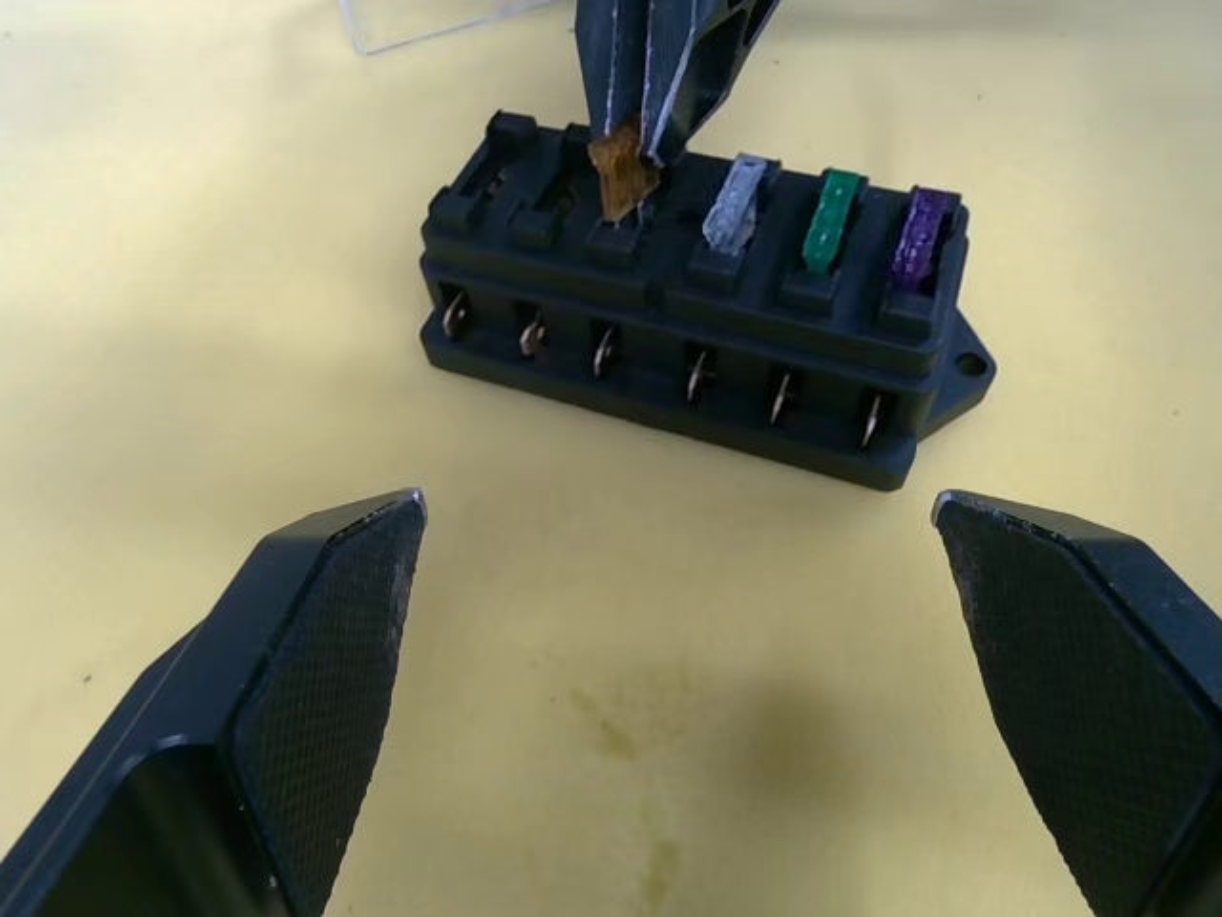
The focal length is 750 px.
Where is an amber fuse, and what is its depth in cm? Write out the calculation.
Location: (621, 172)
Opposite edges: (608, 134), (635, 208)
Apparent size = √((635 - 608)² + (208 - 134)²) = 79 px
True size ≈ 1.2 cm
Distance = focal length · true size / apparent size = 750 · 1.2 / 79 = 11.4 cm
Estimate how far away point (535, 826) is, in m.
0.104
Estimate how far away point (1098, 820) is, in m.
0.068
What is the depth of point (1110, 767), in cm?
6.7
